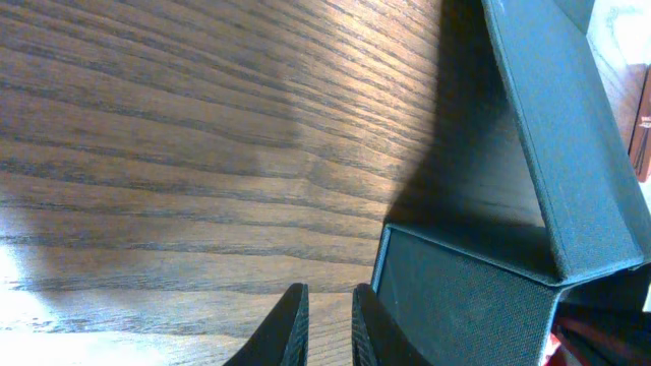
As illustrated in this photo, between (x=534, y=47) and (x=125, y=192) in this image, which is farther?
(x=534, y=47)

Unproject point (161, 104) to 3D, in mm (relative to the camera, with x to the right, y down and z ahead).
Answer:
(-52, -25, 102)

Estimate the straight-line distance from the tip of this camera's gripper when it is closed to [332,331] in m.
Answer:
0.082

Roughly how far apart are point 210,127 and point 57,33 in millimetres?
45

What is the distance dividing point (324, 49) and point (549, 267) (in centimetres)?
12.2

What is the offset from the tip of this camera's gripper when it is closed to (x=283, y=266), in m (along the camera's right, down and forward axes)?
(-0.018, 0.002, 0.046)

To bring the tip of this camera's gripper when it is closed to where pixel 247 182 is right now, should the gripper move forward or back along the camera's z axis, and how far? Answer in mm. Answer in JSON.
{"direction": "forward", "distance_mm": 29}

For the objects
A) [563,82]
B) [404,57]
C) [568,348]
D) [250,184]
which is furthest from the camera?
[568,348]

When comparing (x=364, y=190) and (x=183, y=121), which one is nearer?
(x=183, y=121)

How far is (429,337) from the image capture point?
150 mm

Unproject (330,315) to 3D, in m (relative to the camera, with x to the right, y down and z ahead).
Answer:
(0.001, 0.065, 0.163)

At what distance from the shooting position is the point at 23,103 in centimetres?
8.4

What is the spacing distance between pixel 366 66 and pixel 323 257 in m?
0.089

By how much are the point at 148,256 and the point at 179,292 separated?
18mm

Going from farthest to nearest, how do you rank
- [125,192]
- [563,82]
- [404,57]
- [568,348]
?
[568,348]
[563,82]
[404,57]
[125,192]

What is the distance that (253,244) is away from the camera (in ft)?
0.428

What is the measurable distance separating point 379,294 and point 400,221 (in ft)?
0.133

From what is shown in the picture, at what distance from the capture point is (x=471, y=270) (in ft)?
0.448

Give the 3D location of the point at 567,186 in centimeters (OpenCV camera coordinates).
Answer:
(9.9, 0.1, 13.5)

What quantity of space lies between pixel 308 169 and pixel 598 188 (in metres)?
0.147

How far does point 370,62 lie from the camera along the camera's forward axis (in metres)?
0.149

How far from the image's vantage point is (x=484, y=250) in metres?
0.142

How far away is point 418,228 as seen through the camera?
0.171 m

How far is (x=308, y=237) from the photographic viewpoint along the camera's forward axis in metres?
0.146

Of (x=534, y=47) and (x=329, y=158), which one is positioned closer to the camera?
(x=329, y=158)

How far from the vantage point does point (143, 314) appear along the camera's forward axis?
11.0 cm

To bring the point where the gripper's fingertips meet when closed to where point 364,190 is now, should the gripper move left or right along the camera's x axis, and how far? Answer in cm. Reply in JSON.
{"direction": "right", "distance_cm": 1.9}
